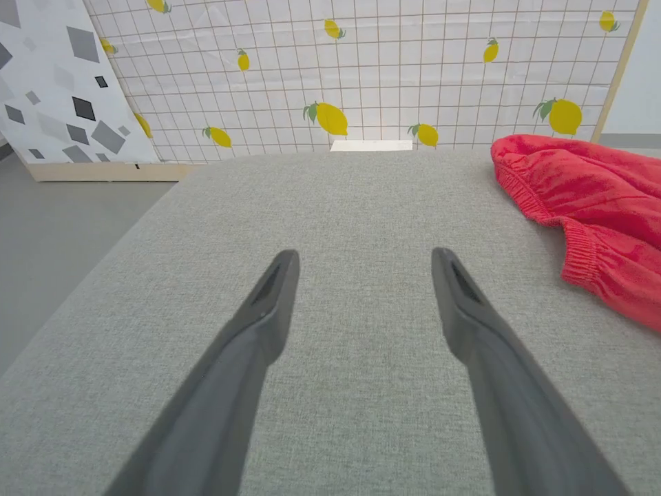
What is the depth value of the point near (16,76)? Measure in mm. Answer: 969mm
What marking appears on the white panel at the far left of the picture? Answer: Grey and black quadrilateral shapes
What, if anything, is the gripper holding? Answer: The gripper is not holding anything.
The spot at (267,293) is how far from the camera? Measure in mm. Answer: 94mm
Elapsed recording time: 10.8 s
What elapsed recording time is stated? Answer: The stated elapsed recording time is 10.8 s.
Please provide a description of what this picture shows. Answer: Two dark gripper fingers extend over a grey, fabric-like surface, with a red cloth item lying at the right and patterned panels standing in the background.
